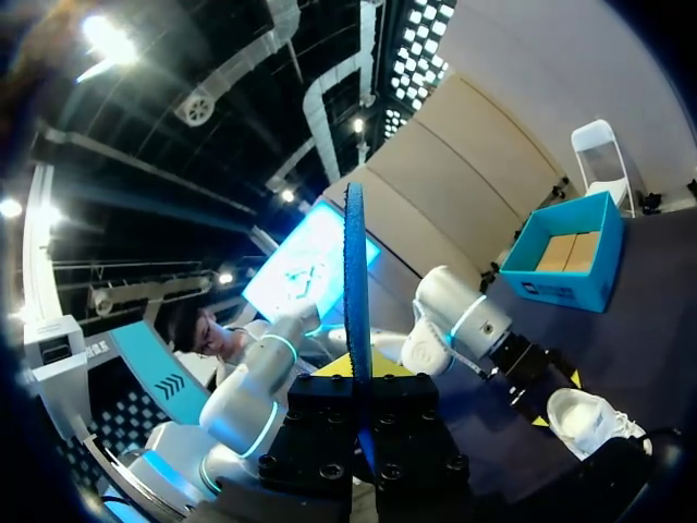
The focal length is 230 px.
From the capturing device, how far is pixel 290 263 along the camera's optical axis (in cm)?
177.3

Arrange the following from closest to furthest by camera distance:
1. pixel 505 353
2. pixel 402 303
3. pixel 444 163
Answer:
1. pixel 505 353
2. pixel 402 303
3. pixel 444 163

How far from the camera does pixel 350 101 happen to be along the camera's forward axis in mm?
4798

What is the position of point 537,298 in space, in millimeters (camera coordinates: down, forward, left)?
(93, 560, -537)

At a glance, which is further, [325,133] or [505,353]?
[325,133]

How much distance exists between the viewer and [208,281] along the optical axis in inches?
221.63

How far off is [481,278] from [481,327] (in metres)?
2.221

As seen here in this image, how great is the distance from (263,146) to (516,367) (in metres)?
5.799

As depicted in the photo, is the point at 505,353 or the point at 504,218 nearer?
the point at 505,353

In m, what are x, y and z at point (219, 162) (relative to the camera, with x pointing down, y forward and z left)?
(-2.252, 3.826, 3.101)

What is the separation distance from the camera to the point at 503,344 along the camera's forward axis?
1.045 feet

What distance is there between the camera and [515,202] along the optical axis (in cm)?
212.0

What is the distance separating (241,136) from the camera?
12.302ft

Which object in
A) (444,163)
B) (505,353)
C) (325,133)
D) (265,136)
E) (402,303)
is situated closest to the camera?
(505,353)

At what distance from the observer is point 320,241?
1805 mm

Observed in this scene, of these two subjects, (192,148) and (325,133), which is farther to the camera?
(325,133)

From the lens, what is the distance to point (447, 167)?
7.130 feet

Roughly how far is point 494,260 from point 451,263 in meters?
0.605

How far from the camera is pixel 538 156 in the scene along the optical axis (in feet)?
6.024

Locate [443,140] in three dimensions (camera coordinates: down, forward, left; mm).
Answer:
(-1401, 2128, -870)

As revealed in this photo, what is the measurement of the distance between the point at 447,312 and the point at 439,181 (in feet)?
7.115

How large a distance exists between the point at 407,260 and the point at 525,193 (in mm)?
1667

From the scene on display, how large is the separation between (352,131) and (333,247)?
17.826 feet
